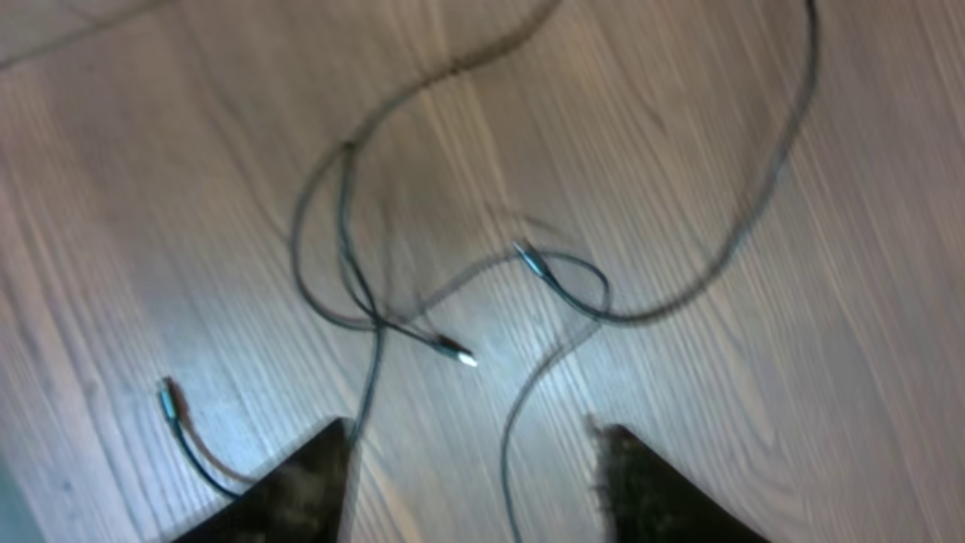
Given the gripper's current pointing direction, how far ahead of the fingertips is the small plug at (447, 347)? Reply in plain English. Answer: The forward offset of the small plug at (447, 347) from the gripper's fingertips along the gripper's pointing direction is 9.2 inches.
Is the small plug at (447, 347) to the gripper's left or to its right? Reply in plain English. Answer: With respect to the fingers, the small plug at (447, 347) is located on the left.
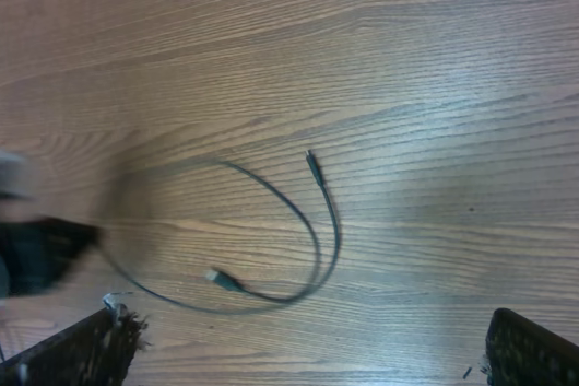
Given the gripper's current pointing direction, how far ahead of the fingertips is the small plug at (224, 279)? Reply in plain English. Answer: The forward offset of the small plug at (224, 279) from the gripper's fingertips along the gripper's pointing direction is 11.2 inches.
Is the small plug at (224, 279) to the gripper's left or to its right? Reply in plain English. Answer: With respect to the fingers, the small plug at (224, 279) is located on the left.
